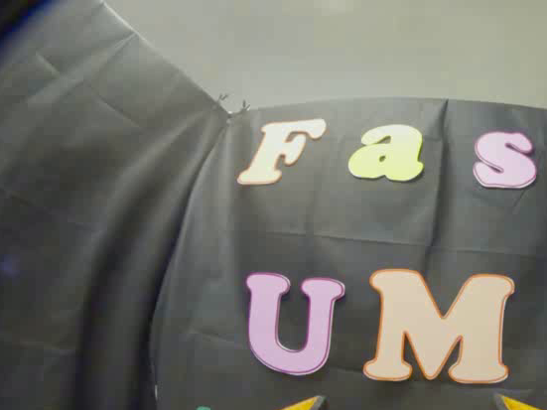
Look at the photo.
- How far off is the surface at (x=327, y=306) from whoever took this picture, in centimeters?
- 80.6 cm.
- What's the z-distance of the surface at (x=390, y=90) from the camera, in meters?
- 2.477 m.
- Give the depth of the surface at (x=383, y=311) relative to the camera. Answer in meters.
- 0.723 m.
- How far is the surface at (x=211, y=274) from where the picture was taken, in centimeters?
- 105.5 cm.
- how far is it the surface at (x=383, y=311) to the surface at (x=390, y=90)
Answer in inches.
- 92.0 in.
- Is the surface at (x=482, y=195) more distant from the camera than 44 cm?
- Yes.
